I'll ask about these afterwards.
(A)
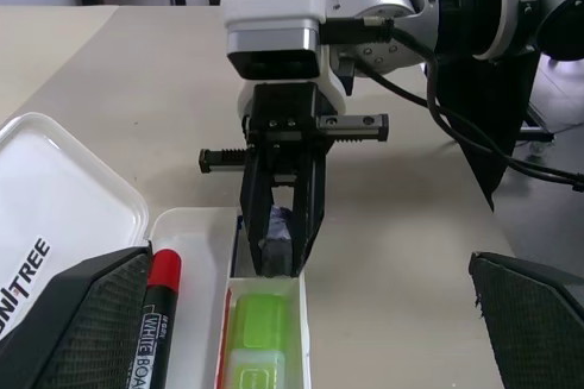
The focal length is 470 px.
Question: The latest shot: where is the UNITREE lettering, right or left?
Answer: Left.

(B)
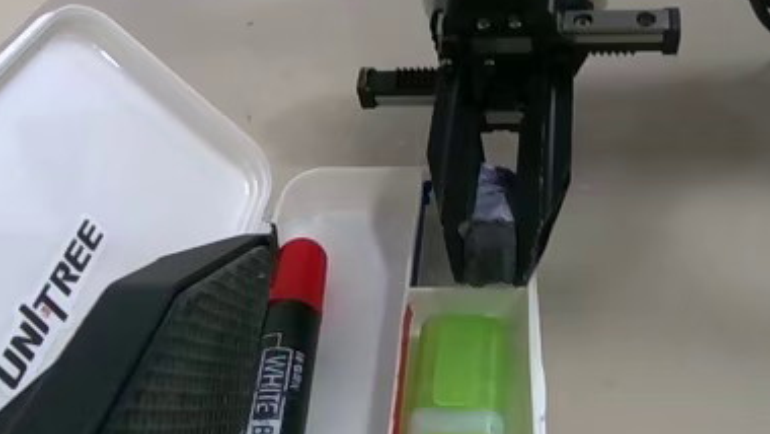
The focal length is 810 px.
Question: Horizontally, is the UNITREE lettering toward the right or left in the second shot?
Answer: Left.

